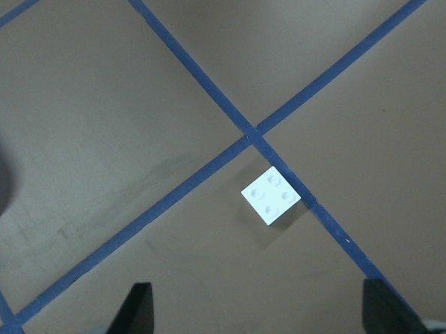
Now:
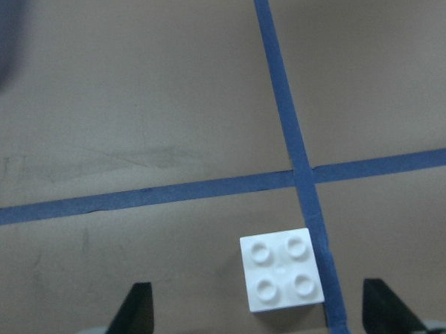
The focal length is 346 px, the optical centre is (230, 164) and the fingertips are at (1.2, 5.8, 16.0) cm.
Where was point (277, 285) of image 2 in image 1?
[274, 205]
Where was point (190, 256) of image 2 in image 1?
[217, 217]
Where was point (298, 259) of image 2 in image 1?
[277, 185]
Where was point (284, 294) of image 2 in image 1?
[280, 207]
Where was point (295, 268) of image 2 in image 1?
[278, 190]
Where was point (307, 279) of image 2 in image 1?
[287, 192]
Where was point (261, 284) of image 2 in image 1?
[266, 209]
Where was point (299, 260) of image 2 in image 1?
[278, 185]
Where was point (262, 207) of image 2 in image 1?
[241, 167]
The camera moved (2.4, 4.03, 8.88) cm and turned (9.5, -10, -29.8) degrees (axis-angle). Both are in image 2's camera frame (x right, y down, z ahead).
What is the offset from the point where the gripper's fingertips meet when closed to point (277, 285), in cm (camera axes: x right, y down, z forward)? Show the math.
Match in image 1: (274, 205)
Lens distortion: small
Corrected for the turn = (274, 205) rotated by (-9.5, 10, 29.8) degrees = (294, 299)
Parallax in x = 294 - 277 = 17 px
Pixels from centre = 294 - 230 = 64 px
Depth = (focal length * move right - pixels from centre * move ahead) / parallax = (346 * 2.4 - 64 * 8.88) / 17 = (830.4 - 568.32) / 17 = 262.08 / 17 = 15.4 cm
Right of the camera = (x - centre x) * depth / focal length = (277 - 230) * 15.4 / 346 = 2.1 cm
Down from the camera = (y - centre y) * depth / focal length = (285 - 164) * 15.4 / 346 = 5.4 cm
From the fingertips = (right, down, depth) - fingertips = (2.1, 5.4, 15.4) - (1.2, 5.8, 16.0) = (0.9, -0.4, -0.6) cm
Between the fingers? yes
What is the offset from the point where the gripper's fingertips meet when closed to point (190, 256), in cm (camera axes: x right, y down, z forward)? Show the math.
Match in image 1: (217, 217)
Lens distortion: small
Corrected for the turn = (217, 217) rotated by (-9.5, 10, 29.8) degrees = (235, 277)
Parallax in x = 235 - 190 = 45 px
Pixels from centre = 235 - 230 = 5 px
Depth = (focal length * move right - pixels from centre * move ahead) / parallax = (346 * 2.4 - 5 * 8.88) / 45 = (830.4 - 44.4) / 45 = 786 / 45 = 17.5 cm
Right of the camera = (x - centre x) * depth / focal length = (190 - 230) * 17.5 / 346 = -2.0 cm
Down from the camera = (y - centre y) * depth / focal length = (256 - 164) * 17.5 / 346 = 4.7 cm
From the fingertips = (right, down, depth) - fingertips = (-2.0, 4.7, 17.5) - (1.2, 5.8, 16.0) = (-3.2, -1.1, 1.5) cm
Between the fingers? no
